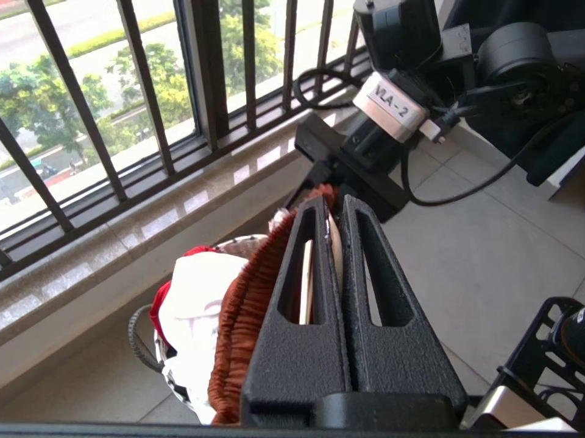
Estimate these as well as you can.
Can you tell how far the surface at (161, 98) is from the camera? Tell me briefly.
Roughly 91.1 cm.
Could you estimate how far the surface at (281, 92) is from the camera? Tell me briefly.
Maybe 114.1 cm.
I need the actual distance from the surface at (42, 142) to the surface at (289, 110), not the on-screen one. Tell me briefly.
About 60.4 cm.
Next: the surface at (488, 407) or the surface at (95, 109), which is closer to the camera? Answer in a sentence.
That's the surface at (488, 407).
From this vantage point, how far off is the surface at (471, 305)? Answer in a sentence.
The depth is 113.9 cm.
